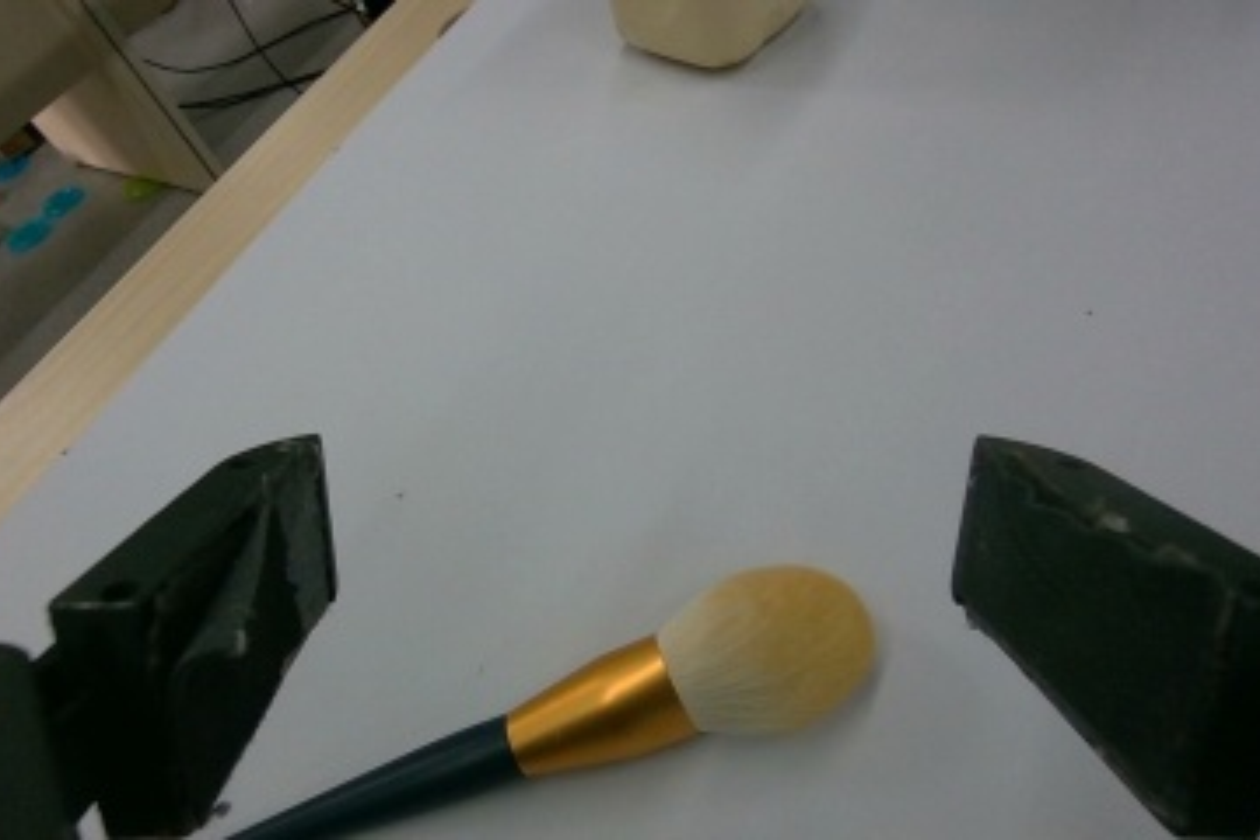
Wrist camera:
the gold ferrule aperture needed: 2.3 cm.
length (the gold ferrule): 4.5 cm.
